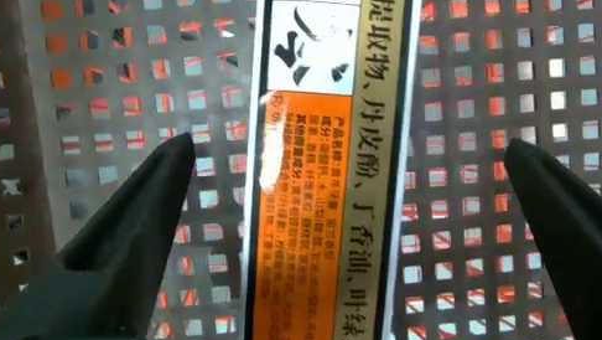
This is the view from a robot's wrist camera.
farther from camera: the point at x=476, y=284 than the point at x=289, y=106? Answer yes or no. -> yes
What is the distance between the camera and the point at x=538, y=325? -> around 14.2cm
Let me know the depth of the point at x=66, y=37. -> around 13.4cm
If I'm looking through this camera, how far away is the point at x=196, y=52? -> around 13.4cm
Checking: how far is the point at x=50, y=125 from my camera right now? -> around 13.7cm
